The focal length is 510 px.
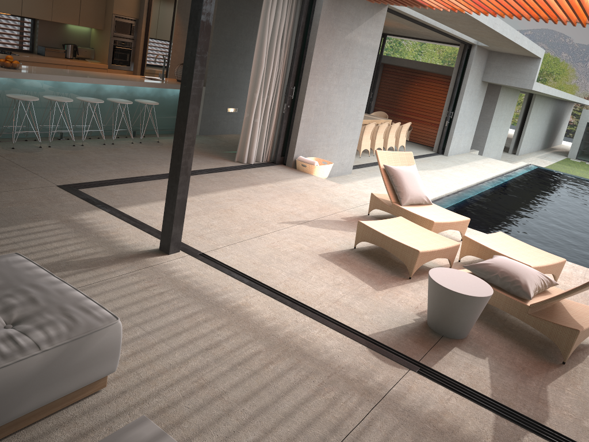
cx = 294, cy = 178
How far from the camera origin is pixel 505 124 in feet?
66.7

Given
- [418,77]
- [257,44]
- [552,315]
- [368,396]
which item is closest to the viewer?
[368,396]

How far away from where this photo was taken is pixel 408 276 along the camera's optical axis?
187 inches

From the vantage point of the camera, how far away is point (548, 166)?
22821 mm

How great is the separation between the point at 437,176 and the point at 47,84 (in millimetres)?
8193

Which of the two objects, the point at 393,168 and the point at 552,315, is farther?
the point at 393,168

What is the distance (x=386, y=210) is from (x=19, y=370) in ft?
15.5

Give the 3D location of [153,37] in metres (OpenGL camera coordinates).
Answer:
(-2.97, 2.98, -10.75)

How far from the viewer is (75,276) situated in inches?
140

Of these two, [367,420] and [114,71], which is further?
[114,71]

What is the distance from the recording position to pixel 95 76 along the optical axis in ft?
24.8

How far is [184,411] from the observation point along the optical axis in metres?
2.49

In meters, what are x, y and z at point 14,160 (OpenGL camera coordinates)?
(-3.24, 0.21, -5.89)

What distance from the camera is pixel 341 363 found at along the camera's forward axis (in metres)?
3.14

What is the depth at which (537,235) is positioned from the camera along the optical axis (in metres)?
8.25

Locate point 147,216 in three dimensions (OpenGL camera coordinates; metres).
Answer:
(-1.44, -0.38, -4.99)

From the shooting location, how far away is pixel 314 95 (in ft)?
27.0

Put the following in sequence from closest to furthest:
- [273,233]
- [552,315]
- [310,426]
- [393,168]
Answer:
[310,426] < [552,315] < [273,233] < [393,168]

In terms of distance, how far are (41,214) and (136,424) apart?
3.04 metres

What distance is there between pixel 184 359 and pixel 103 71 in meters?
8.13

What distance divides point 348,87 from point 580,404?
665cm

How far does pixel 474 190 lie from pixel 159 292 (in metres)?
8.74

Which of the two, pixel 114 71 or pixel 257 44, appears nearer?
pixel 257 44
